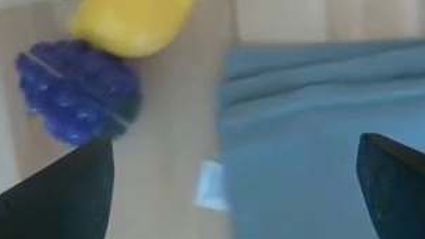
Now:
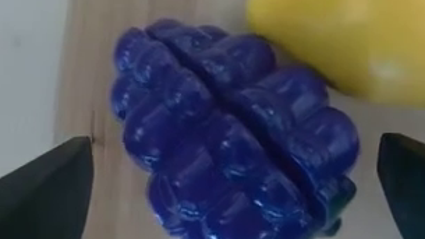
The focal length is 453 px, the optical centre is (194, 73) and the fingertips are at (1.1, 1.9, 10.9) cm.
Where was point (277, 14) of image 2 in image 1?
[80, 29]
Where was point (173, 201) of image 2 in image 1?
[51, 123]
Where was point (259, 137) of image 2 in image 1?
[77, 89]
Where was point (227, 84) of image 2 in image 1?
[62, 69]
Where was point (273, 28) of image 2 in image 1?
[82, 35]
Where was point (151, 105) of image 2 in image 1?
[35, 88]
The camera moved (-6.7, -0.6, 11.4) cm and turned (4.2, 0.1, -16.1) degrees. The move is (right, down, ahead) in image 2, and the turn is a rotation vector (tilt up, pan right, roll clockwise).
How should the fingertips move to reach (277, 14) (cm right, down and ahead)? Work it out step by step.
Match in image 1: (80, 29)
Lens distortion: small
Corrected for the turn = (80, 29) rotated by (-4.2, -0.1, 16.1) degrees = (92, 32)
Shift in x = 92 − 277 = -185 px
Pixels from centre = 92 − 194 = -102 px
Depth = (focal length × move right − pixels from centre × move ahead) ÷ shift = (453 × (-6.7) − (-102) × 11.4) ÷ (-185) = (-3035.1 − (-1162.8)) ÷ (-185) = -1872.3 ÷ (-185) = 10.1 cm
Right of the camera = (x − centre x) × depth ÷ focal length = (277 − 194) × 10.1 ÷ 453 = 1.9 cm
Down from the camera = (y − centre y) × depth ÷ focal length = (14 − 73) × 10.1 ÷ 453 = -1.3 cm
Offset = (right, down, depth) − fingertips = (1.9, -1.3, 10.1) − (1.1, 1.9, 10.9) = (0.8, -3.2, -0.8) cm
Between the fingers? no
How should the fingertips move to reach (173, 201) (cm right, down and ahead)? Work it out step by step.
Match in image 1: (51, 123)
Lens distortion: small
Corrected for the turn = (51, 123) rotated by (-4.2, -0.1, 16.1) degrees = (36, 114)
Shift in x = 36 − 173 = -137 px
Pixels from centre = 36 − 194 = -158 px
Depth = (focal length × move right − pixels from centre × move ahead) ÷ shift = (453 × (-6.7) − (-158) × 11.4) ÷ (-137) = (-3035.1 − (-1801.2)) ÷ (-137) = -1233.9 ÷ (-137) = 9.0 cm
Right of the camera = (x − centre x) × depth ÷ focal length = (173 − 194) × 9.0 ÷ 453 = -0.4 cm
Down from the camera = (y − centre y) × depth ÷ focal length = (201 − 73) × 9.0 ÷ 453 = 2.5 cm
Offset = (right, down, depth) − fingertips = (-0.4, 2.5, 9.0) − (1.1, 1.9, 10.9) = (-1.5, 0.6, -1.9) cm
Between the fingers? yes
